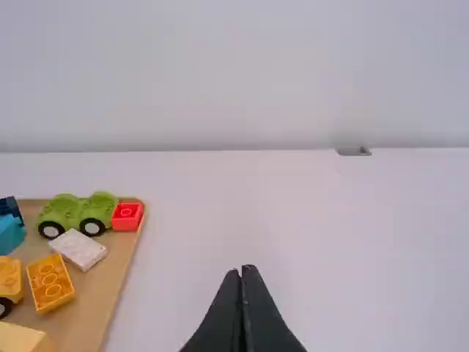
Where would you grab the tan tray @ [75, 326], its right or left side, to pull it in toward the middle of the image?
Options: left | right
-> right
With x increasing rightward, is the step dx from the image centre to the tan tray @ [75, 326] positive?
Options: no | yes
-> no
If I poke the blue block @ [12, 231] on its right side, will it slide toward the centre of the photo?
Options: no | yes
-> no
